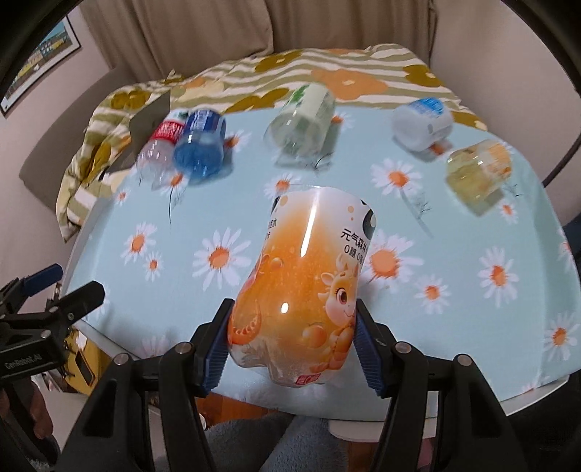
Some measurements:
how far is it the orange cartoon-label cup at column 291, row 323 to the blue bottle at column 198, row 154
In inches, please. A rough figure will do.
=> 9
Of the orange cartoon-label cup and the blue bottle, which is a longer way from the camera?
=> blue bottle
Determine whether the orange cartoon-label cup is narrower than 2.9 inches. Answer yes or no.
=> yes
